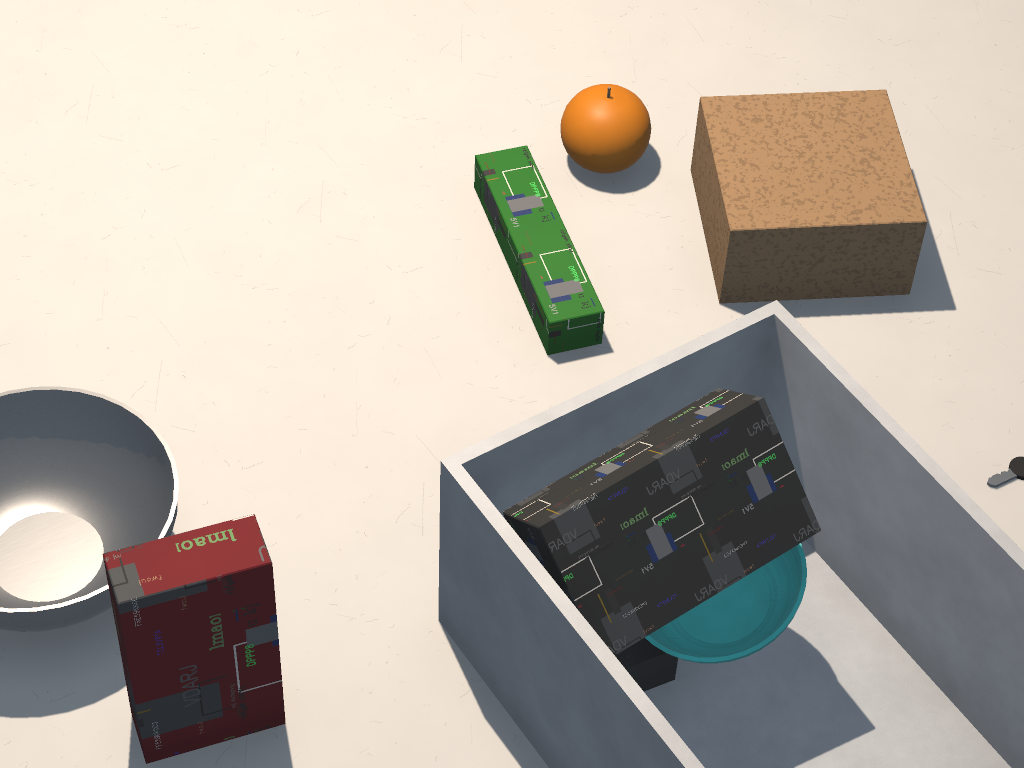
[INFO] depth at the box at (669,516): 1.32 m
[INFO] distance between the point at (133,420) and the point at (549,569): 0.34 m
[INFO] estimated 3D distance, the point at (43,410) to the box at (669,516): 0.46 m
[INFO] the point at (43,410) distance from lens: 1.51 m
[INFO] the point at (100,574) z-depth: 1.48 m
